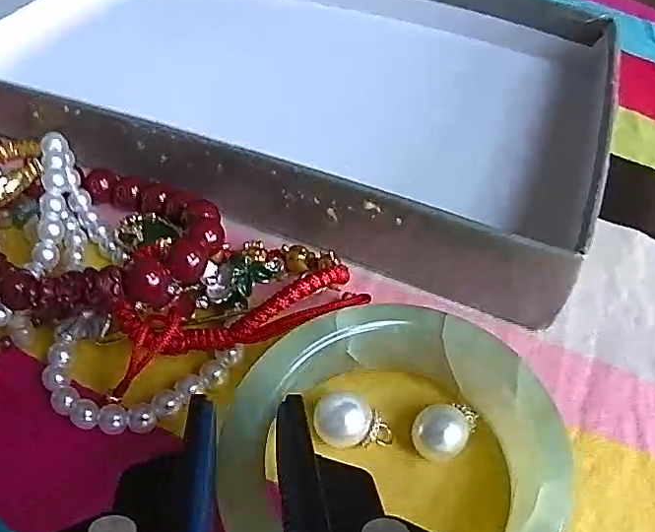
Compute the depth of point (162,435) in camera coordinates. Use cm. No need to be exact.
Around 14 cm.
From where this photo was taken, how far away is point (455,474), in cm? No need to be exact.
Around 13 cm.
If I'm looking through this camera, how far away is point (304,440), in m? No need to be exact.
Around 0.10 m.
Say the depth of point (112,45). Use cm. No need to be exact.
Around 27 cm.
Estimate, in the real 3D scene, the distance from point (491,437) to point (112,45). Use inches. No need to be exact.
Around 10 in.
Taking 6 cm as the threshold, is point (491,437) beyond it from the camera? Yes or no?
Yes.
